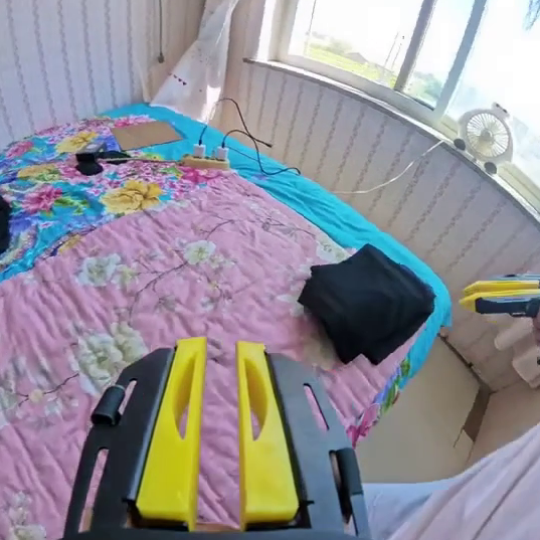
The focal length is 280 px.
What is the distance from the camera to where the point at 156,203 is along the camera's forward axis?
0.930m

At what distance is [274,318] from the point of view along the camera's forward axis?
699mm

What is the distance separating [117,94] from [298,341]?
1.887 m

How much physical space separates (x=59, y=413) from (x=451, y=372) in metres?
1.928

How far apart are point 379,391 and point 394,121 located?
1.366 metres

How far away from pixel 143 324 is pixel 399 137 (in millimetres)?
1518

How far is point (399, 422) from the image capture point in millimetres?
1209

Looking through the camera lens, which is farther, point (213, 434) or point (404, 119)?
point (404, 119)

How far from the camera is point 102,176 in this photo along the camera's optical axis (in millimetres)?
986

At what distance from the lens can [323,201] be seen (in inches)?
44.08

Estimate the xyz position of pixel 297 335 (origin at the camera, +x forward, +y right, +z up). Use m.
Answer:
(0.681, 0.068, -0.157)

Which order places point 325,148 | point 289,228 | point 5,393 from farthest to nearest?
point 325,148 > point 289,228 > point 5,393

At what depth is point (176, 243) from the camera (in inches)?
31.38

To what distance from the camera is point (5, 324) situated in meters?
0.500

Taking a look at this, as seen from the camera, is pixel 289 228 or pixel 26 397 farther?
pixel 289 228

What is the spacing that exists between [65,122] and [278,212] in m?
1.484

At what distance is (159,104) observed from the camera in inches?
63.88

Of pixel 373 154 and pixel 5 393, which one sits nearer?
pixel 5 393

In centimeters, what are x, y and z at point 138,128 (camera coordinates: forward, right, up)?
(134.1, -65.6, 78.9)

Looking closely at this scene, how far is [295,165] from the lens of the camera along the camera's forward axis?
1.920 meters

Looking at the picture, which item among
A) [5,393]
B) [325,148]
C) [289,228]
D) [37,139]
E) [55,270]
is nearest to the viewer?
[5,393]

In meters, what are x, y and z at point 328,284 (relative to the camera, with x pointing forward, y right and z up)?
(0.727, 0.149, -0.033)

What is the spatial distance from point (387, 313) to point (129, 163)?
1112 mm
